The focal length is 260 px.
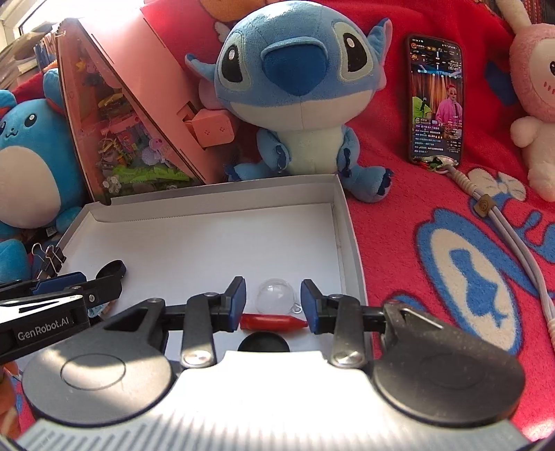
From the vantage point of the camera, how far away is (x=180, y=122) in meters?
0.227

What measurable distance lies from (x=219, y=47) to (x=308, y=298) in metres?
0.282

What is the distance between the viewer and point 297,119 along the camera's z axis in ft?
0.639

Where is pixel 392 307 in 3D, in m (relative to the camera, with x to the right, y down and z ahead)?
(0.042, 0.031, 0.082)

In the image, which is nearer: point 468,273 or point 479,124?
point 468,273

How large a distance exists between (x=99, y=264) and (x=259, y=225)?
17.7 centimetres

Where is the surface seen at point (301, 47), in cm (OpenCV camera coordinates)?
(1.8, -11.8, 14.7)

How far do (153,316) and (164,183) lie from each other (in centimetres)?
20.7

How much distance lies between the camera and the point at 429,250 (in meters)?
0.183

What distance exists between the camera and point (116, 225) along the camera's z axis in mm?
265

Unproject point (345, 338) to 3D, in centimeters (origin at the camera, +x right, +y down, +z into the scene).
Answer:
(2.0, 3.3, 6.6)

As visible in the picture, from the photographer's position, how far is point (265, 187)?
0.230m

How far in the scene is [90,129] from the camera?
0.215 metres

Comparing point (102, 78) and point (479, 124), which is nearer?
point (102, 78)

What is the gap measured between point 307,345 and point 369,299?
0.054 m

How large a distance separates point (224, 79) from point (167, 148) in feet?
0.271

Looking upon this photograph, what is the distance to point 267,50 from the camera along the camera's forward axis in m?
0.152

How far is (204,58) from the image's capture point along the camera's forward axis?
248mm

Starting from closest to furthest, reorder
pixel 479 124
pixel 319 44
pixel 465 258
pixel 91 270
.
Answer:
pixel 319 44 < pixel 465 258 < pixel 91 270 < pixel 479 124

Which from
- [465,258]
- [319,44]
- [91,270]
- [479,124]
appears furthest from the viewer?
[479,124]

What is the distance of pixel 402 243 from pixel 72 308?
24.1cm

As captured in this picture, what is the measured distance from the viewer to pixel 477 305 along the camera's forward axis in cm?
14.0

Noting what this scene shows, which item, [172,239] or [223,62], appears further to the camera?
[172,239]
